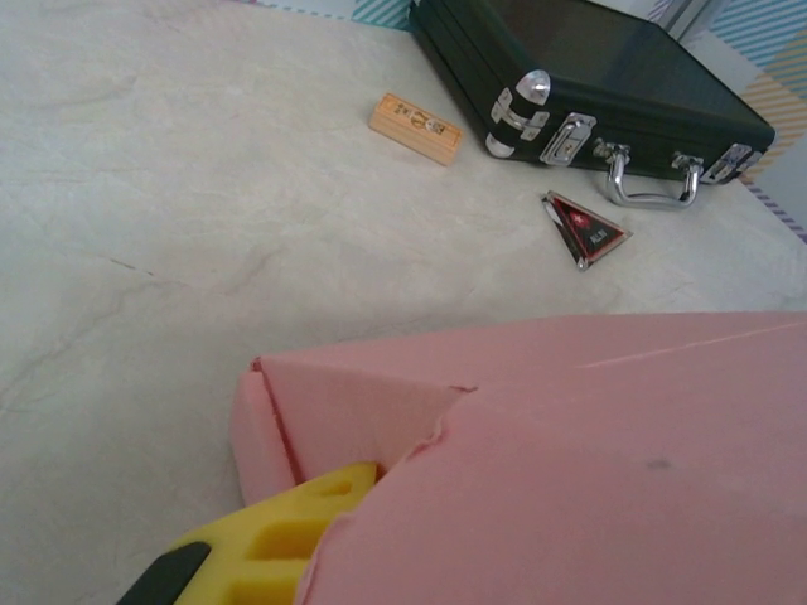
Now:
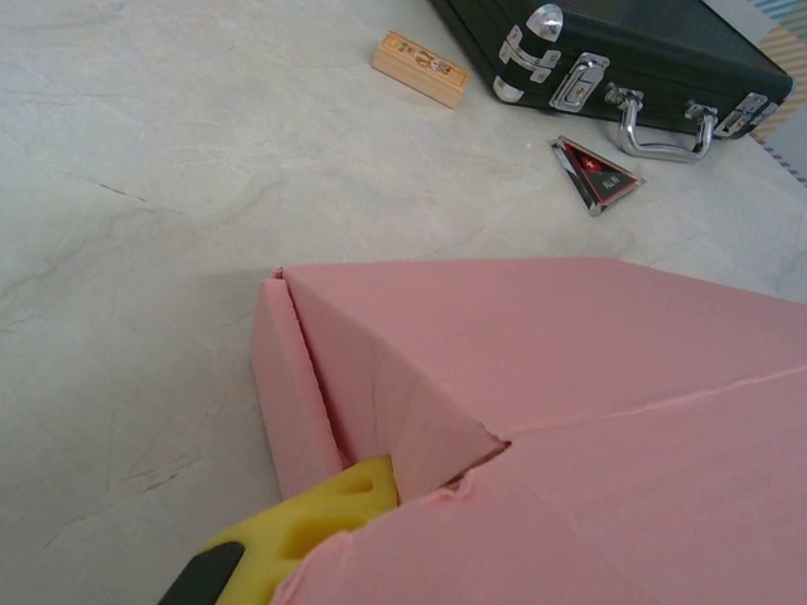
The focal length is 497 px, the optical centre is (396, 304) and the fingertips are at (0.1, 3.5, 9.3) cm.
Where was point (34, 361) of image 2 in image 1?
[49, 439]
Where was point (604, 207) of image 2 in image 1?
[591, 262]
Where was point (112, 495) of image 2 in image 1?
[120, 572]
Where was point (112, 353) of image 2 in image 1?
[121, 429]
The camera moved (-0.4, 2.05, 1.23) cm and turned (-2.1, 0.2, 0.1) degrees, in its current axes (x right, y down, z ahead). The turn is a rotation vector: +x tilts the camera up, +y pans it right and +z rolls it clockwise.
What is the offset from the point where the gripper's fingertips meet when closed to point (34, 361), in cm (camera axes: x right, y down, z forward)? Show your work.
Match in image 1: (49, 439)
Lens distortion: small
Corrected for the turn = (49, 439) rotated by (2.1, -0.2, -0.1) degrees = (50, 421)
Parallax in y = 421 − 361 = 60 px
Pixels from centre = 421 − 304 = 117 px
Depth = (focal length × move down − pixels from centre × move ahead) / parallax = (497 × 2.05 − 117 × 1.23) / 60 = (1018.85 − 143.91) / 60 = 874.94 / 60 = 14.6 cm
Right of the camera ≈ -10.8 cm
Down from the camera ≈ 1.7 cm
From the fingertips = (right, down, depth) − fingertips = (-10.8, 1.7, 14.6) − (0.1, 3.5, 9.3) = (-10.9, -1.8, 5.3) cm
Between the fingers? no
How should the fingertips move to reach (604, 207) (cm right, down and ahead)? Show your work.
Match in image 1: (591, 262)
Lens distortion: small
Corrected for the turn = (591, 262) rotated by (2.1, -0.2, -0.1) degrees = (590, 243)
Parallax in y = 243 − 207 = 36 px
Pixels from centre = 243 − 304 = -61 px
Depth = (focal length × move down − pixels from centre × move ahead) / parallax = (497 × 2.05 − (-61) × 1.23) / 36 = (1018.85 − (-75.03)) / 36 = 1093.88 / 36 = 30.4 cm
Right of the camera = (x − centre x) × depth / focal length = (604 − 396) × 30.4 / 497 = 12.7 cm
Down from the camera = (y − centre y) × depth / focal length = (207 − 304) × 30.4 / 497 = -5.9 cm
From the fingertips = (right, down, depth) − fingertips = (12.7, -5.9, 30.4) − (0.1, 3.5, 9.3) = (12.6, -9.4, 21.1) cm
Between the fingers? no
